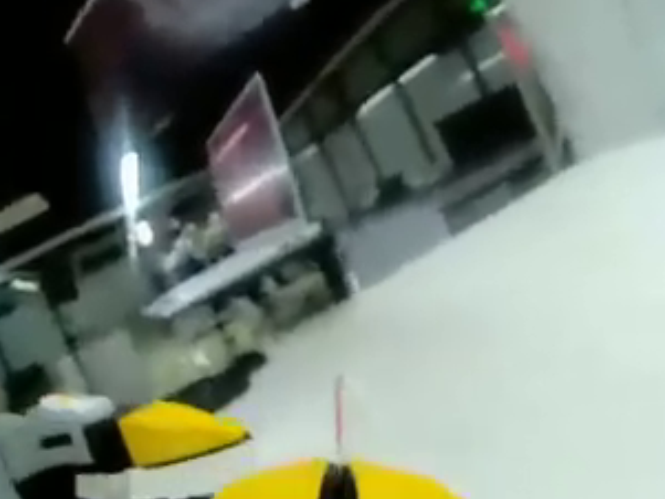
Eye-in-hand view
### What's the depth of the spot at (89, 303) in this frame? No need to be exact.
163 inches

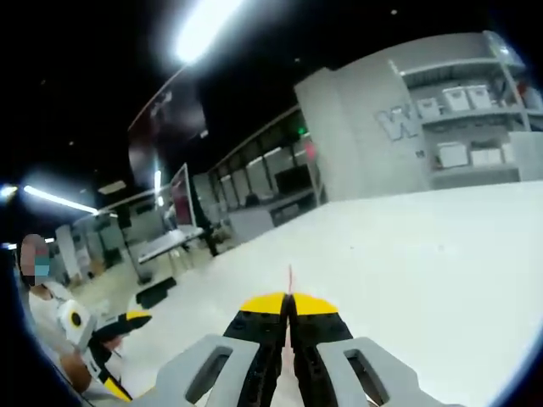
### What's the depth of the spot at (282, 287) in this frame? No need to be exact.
14 inches

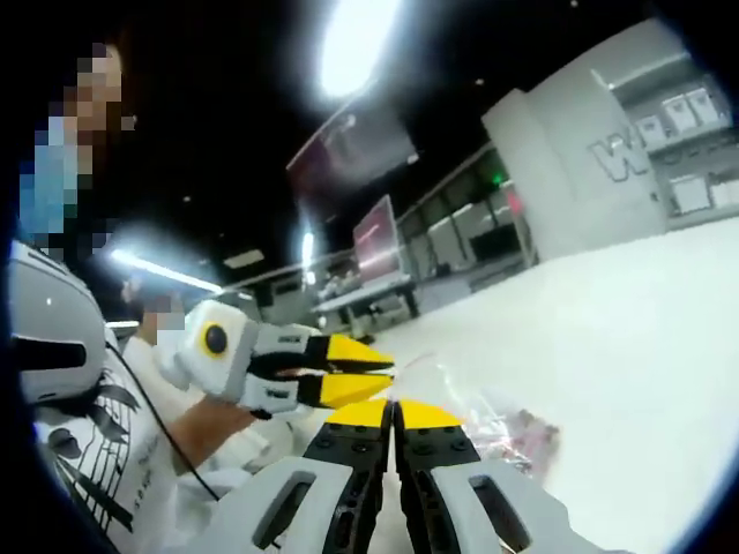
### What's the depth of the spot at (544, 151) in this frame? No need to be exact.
77 inches

